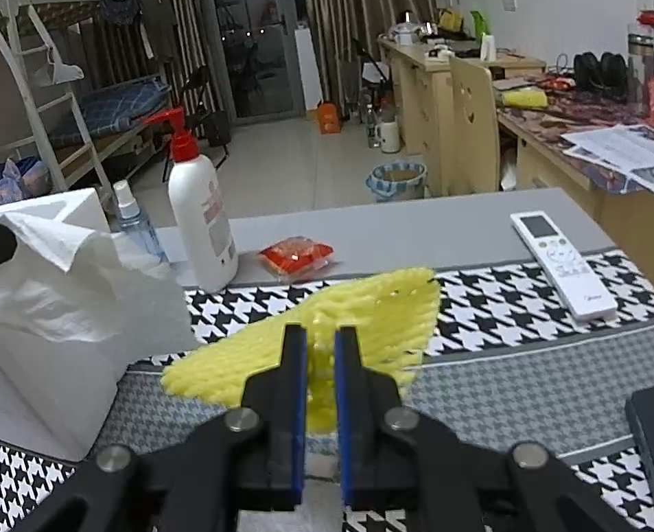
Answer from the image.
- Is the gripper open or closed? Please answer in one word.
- Open
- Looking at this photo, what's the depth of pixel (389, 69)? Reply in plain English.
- 289.6cm, roughly.
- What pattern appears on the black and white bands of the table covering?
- The black and white bands bear a houndstooth pattern.
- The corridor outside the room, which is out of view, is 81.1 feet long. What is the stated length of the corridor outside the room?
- The corridor is stated to be 81.1 feet long.
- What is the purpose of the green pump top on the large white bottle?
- The pump top is red, not green.
